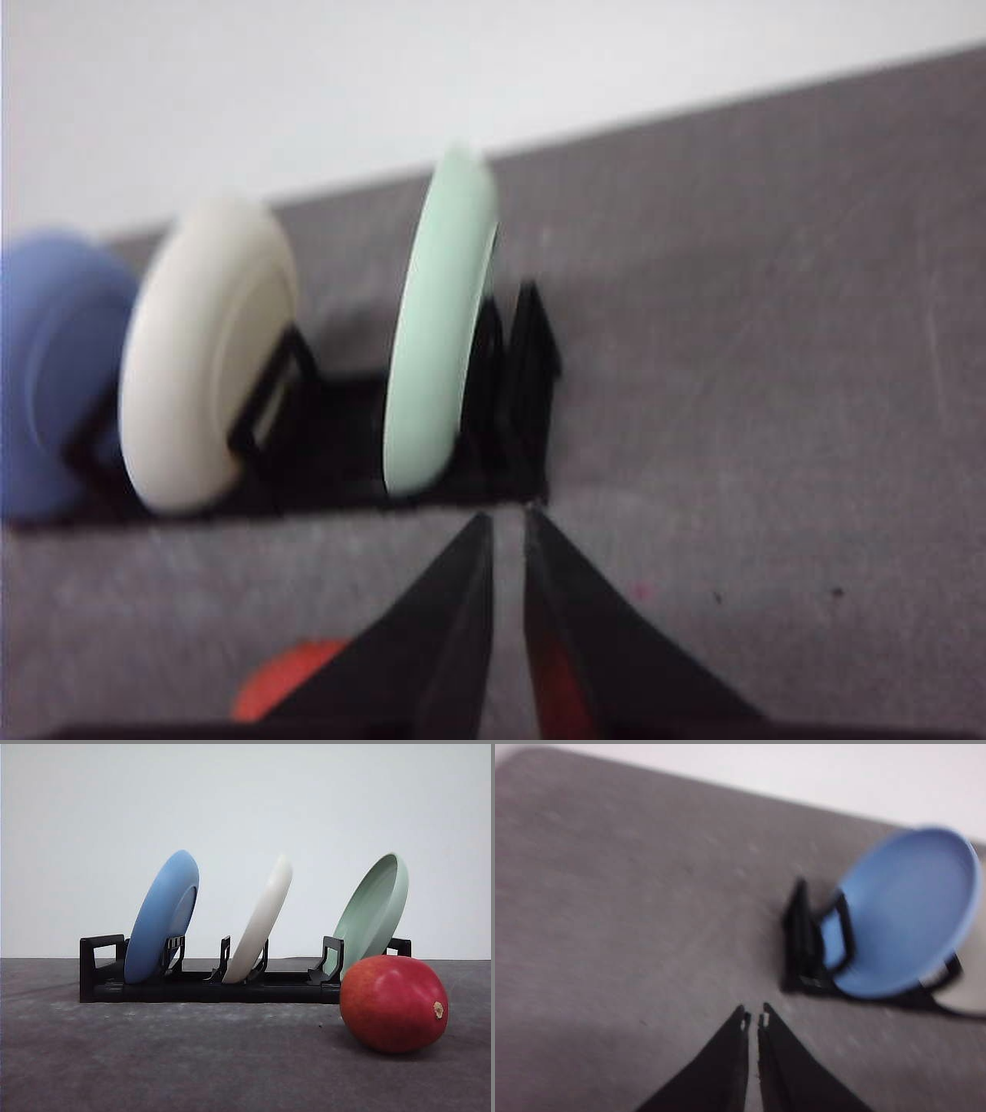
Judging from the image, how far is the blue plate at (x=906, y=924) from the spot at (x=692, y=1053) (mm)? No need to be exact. 257mm
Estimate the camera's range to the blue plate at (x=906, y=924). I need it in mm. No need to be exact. 390mm
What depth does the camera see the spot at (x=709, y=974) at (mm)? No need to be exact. 418mm
